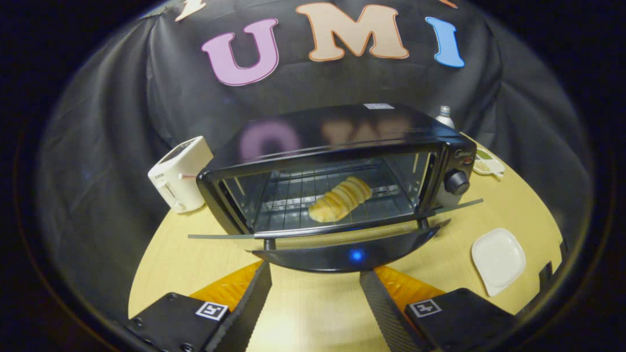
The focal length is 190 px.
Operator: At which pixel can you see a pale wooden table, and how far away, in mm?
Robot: column 304, row 321, 183 mm
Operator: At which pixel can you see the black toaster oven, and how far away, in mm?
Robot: column 344, row 143, 192 mm
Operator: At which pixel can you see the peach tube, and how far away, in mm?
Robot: Not in view.
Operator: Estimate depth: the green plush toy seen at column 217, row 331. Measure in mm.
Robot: Green plush toy not visible.
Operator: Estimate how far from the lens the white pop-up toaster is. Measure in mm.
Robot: 330
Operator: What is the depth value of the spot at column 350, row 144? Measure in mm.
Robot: 188
